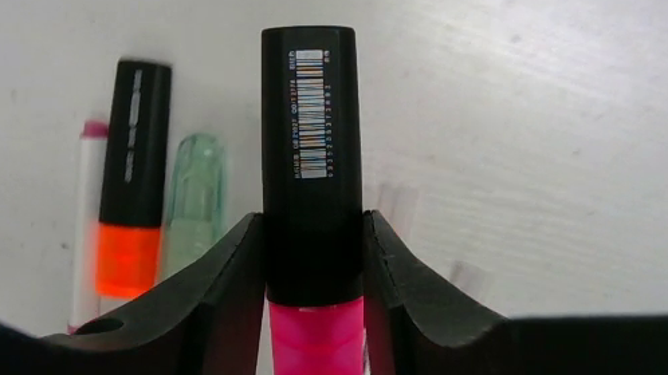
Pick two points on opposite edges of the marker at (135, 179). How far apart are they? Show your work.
Real span ≈ 2.6 cm
Edges: (103, 177), (163, 181)
Span in pixels = sqrt((163 - 103)^2 + (181 - 177)^2) = 60 px
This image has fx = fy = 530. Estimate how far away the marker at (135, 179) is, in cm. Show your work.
Depth = focal length * real span / span in pixels = 530 * 2.6 / 60 = 23.0 cm
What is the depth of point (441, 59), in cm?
23.2
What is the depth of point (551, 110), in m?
0.232
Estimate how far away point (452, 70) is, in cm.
23.2
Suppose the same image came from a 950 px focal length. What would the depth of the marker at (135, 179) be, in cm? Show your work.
Depth = focal length * real span / span in pixels = 950 * 2.6 / 60 = 41.2 cm
